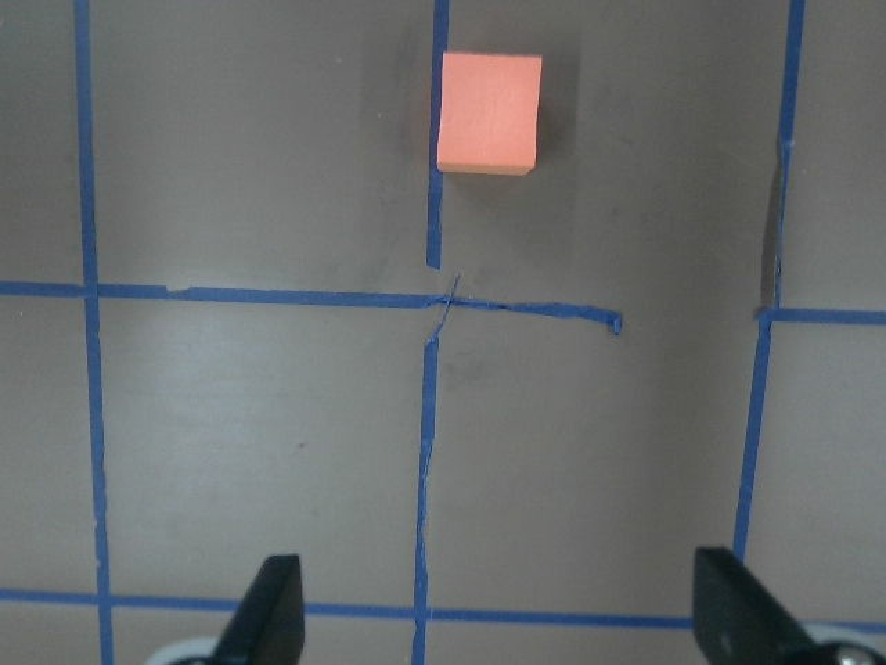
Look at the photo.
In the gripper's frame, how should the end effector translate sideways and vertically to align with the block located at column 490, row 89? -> right 14 millimeters and up 182 millimeters
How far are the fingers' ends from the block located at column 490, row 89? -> 300 millimeters
